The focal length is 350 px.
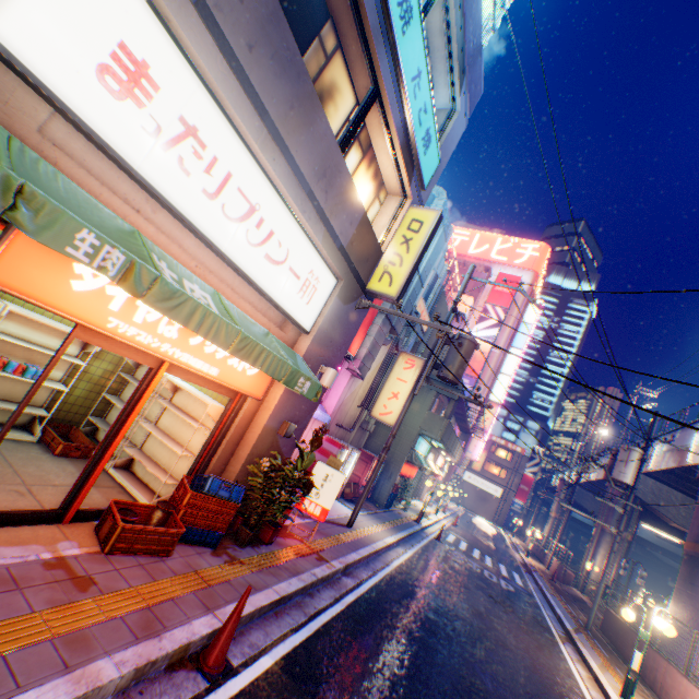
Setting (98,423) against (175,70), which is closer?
(175,70)

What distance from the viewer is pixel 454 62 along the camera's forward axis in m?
8.27

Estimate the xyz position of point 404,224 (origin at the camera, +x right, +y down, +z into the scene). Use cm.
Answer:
(136, -308, 860)

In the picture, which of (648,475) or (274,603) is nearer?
(274,603)

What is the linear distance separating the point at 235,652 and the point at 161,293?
14.0 ft

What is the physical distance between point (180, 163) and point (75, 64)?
1.11 meters

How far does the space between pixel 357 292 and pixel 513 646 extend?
9889 millimetres

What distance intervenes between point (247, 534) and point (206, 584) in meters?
1.68

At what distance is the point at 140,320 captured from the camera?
4289 millimetres

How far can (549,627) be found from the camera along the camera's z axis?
494 inches

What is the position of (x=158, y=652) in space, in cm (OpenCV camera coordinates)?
(-186, 297, 342)

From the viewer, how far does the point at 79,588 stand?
3670mm

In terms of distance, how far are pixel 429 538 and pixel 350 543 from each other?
9.22 metres

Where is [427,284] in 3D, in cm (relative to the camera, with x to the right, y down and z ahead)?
(369, -307, 1653)

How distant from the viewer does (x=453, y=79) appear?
862 centimetres

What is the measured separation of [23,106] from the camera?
9.55ft

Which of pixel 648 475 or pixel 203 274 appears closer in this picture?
pixel 203 274

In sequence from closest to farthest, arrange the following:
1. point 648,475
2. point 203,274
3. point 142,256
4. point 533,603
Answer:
point 142,256 < point 203,274 < point 533,603 < point 648,475

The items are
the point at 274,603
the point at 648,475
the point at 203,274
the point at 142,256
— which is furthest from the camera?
the point at 648,475

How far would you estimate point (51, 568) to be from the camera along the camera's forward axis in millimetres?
3732

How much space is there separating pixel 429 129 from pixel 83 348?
870cm

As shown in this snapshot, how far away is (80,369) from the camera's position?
22.4 feet

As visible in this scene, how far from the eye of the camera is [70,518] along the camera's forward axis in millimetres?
4547
